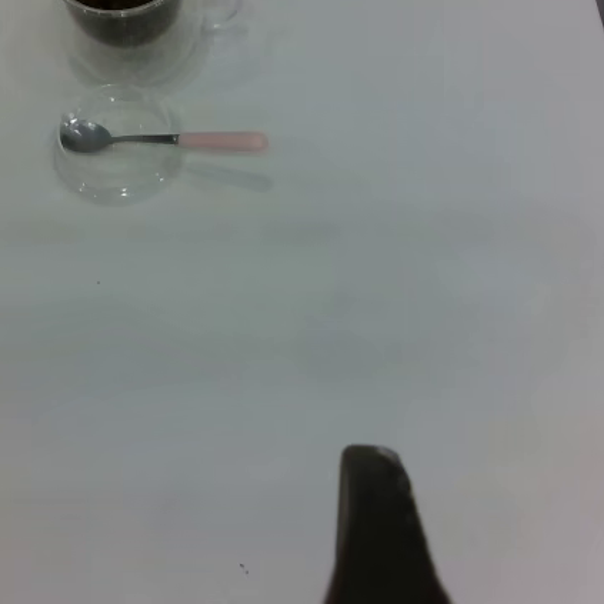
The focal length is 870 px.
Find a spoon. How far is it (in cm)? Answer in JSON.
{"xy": [79, 136], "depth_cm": 57.6}
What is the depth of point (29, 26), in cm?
63.8
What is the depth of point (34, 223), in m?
0.555
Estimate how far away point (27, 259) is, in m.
0.543
